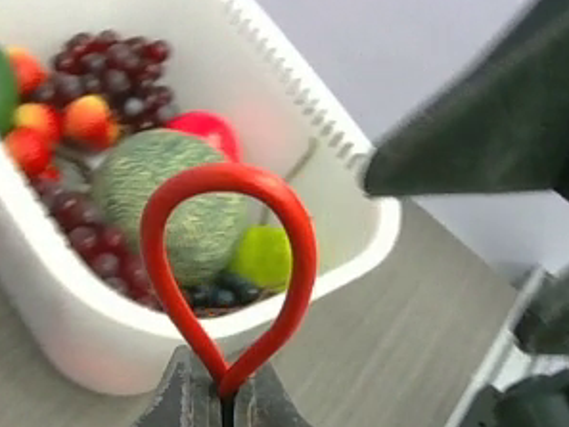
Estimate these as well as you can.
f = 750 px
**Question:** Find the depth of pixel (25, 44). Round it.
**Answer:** 61 centimeters.

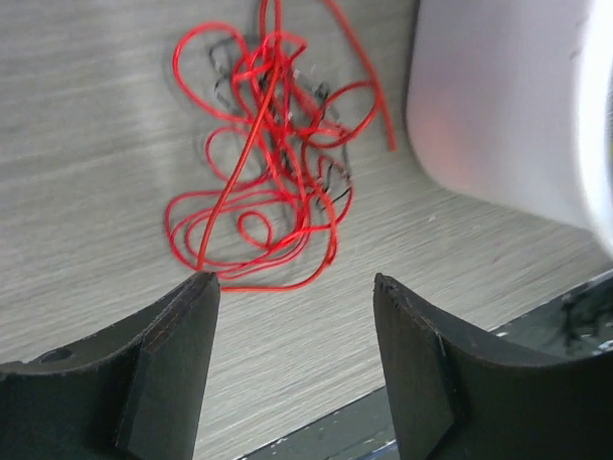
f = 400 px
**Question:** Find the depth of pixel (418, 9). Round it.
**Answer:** 27 centimeters.

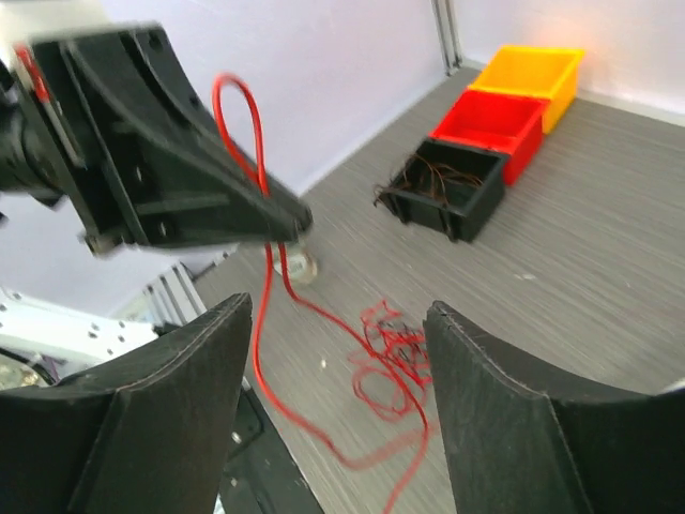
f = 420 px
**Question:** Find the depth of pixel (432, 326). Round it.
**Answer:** 14 centimeters.

